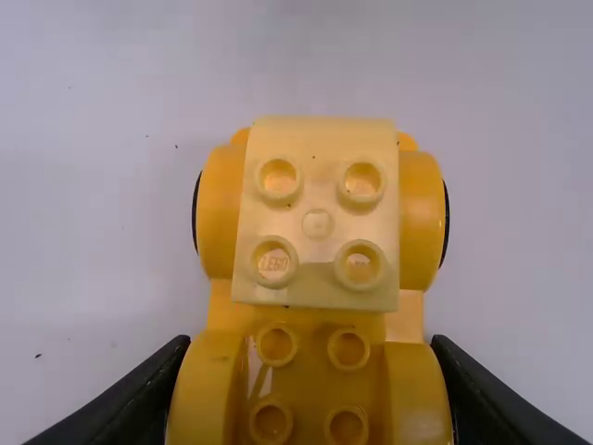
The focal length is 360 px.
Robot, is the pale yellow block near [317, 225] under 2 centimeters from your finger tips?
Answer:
No.
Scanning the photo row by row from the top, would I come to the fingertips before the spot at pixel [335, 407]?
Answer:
Yes.
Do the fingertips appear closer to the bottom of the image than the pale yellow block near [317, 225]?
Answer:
Yes.
